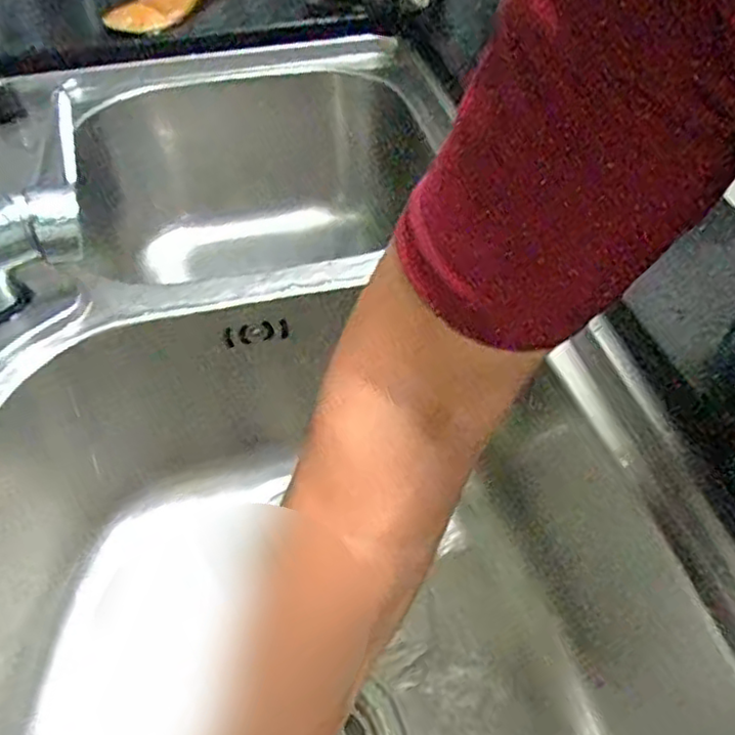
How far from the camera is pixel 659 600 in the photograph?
0.461m

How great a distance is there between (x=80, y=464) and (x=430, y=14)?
1.704 ft

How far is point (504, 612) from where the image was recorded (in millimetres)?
479

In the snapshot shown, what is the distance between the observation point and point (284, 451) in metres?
0.561

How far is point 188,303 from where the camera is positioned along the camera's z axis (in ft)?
1.499

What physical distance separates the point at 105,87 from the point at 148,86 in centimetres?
3.9

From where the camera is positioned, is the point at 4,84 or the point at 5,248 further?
the point at 4,84

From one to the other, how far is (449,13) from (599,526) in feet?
1.665

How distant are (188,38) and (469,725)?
0.650 meters

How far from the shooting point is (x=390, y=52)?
2.287 ft

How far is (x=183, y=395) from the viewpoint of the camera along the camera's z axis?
508 mm

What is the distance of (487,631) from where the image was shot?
477 millimetres

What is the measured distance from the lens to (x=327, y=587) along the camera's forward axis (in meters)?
0.303

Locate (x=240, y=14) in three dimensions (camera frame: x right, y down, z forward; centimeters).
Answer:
(-13.6, -37.5, 74.6)

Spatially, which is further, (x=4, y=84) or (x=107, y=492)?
(x=4, y=84)

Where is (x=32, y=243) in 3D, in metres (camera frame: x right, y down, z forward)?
(-0.202, -0.075, 0.420)

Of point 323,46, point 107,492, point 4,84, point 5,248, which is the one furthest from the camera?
point 323,46

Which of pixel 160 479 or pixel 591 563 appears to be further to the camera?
pixel 160 479

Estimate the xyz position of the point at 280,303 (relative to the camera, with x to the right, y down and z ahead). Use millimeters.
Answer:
(-58, -43, 471)

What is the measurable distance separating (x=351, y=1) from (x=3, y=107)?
34.2 centimetres

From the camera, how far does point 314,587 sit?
12.09 inches

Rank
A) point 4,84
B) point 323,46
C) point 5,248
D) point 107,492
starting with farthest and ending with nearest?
point 323,46 > point 4,84 > point 107,492 > point 5,248
